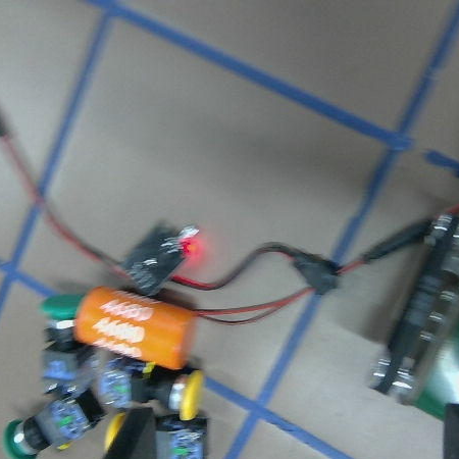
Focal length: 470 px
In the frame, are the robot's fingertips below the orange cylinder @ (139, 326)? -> yes
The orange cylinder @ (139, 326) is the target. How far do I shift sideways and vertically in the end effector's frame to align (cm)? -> left 10.1 cm, down 2.1 cm
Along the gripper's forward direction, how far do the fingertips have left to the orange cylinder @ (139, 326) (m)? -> around 0.186 m
